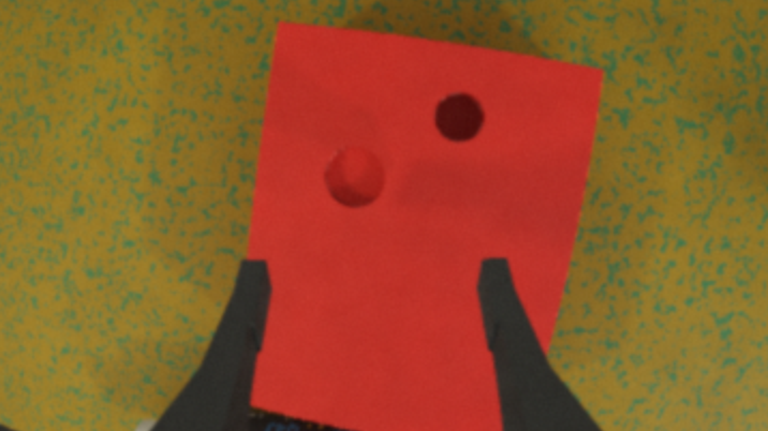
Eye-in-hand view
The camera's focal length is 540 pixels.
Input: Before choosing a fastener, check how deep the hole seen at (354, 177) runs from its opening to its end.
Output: 7 mm
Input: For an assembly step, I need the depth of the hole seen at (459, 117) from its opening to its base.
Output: 21 mm
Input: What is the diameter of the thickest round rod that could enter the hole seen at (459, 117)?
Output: 19 mm
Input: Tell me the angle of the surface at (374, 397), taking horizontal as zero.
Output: 0°
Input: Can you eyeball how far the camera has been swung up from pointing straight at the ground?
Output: 12°
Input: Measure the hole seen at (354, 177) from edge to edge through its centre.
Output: 24 mm
